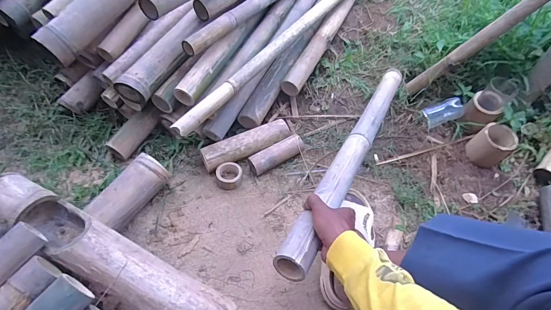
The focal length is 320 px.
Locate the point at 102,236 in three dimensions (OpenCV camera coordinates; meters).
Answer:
(-0.298, 0.141, 0.550)

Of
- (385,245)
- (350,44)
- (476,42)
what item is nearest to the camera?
(385,245)

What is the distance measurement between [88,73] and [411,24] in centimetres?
97.6

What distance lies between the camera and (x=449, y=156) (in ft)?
2.820

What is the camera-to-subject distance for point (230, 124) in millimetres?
849

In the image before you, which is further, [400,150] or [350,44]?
[350,44]

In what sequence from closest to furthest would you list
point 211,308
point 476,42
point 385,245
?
1. point 211,308
2. point 385,245
3. point 476,42

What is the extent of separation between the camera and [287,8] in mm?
954

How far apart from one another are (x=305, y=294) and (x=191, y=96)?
51.1 centimetres

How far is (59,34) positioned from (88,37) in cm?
5.7

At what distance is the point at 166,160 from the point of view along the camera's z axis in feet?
2.693

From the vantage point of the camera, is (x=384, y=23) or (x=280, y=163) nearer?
(x=280, y=163)

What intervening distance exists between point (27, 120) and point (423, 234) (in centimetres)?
98.5

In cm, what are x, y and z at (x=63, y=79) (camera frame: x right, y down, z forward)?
(-57.8, -20.6, 87.1)

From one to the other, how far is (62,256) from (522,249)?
0.667 meters

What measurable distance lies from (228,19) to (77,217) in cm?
56.6

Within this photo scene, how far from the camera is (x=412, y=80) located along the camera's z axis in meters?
0.922

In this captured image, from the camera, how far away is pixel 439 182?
2.714ft

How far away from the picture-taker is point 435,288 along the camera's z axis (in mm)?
436

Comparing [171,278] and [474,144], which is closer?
[171,278]

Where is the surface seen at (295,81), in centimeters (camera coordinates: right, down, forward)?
(5.5, -20.3, 87.7)

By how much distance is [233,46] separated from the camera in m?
0.846

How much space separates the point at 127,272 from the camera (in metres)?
0.523
